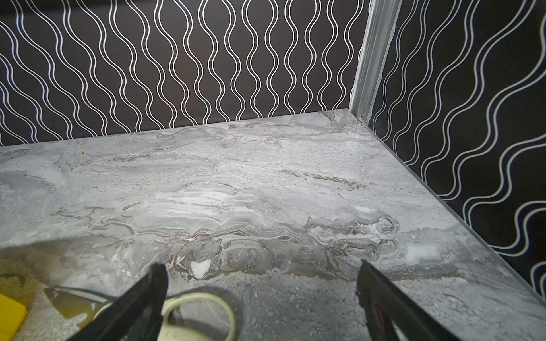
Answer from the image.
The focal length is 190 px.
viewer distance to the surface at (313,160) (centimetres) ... 32
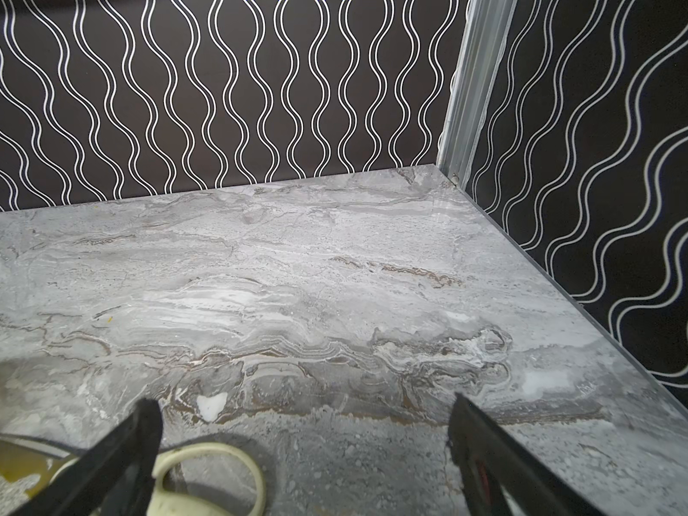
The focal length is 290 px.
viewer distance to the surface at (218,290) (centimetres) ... 27
